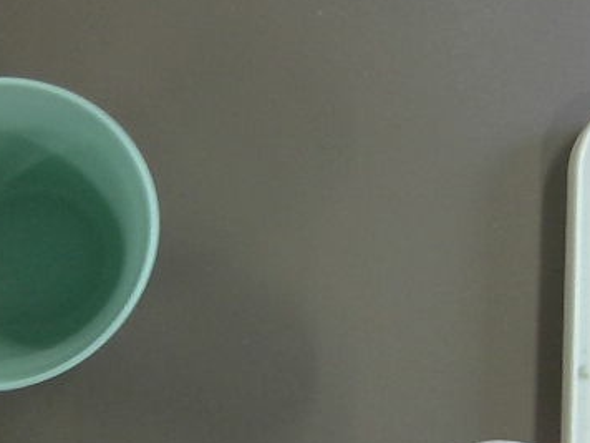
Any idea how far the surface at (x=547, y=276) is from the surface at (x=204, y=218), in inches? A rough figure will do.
6
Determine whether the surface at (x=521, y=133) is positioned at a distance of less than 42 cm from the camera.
yep
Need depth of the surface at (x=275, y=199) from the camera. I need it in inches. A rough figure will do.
12
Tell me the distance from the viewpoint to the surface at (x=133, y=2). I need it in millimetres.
294
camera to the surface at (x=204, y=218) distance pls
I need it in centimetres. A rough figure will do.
29
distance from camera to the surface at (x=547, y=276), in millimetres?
316
